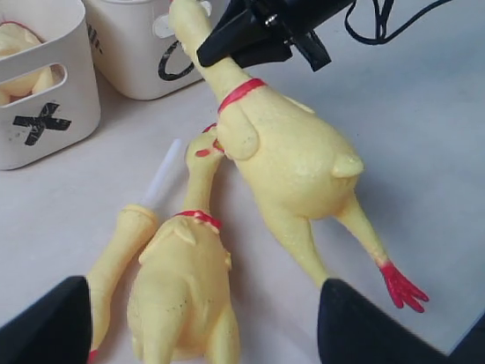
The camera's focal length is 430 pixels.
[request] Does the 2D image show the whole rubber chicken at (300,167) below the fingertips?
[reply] No.
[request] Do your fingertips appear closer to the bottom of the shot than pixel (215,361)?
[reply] No.
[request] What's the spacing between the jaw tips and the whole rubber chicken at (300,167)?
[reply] From the fingertips, the distance to the whole rubber chicken at (300,167) comes to 18.7 centimeters.
